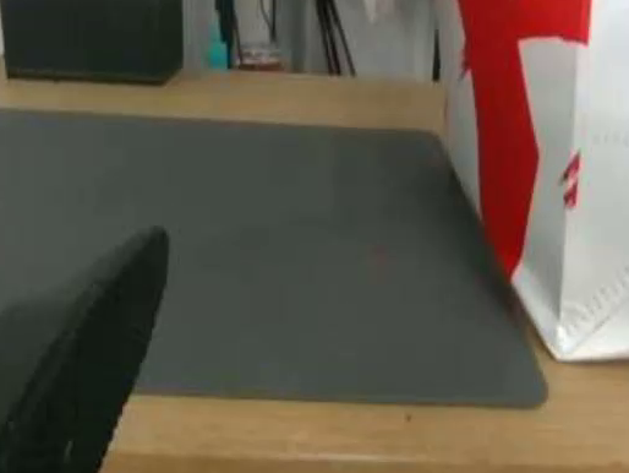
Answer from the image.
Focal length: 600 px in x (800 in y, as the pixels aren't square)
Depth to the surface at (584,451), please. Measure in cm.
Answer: about 26.4 centimeters
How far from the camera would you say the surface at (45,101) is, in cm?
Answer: about 70.6 centimeters
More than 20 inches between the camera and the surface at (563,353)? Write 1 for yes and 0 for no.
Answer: 0
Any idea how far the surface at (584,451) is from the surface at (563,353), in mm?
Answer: about 56 millimeters
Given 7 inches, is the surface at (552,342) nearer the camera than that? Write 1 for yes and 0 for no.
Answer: 0
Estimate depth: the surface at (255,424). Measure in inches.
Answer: about 11.0 inches
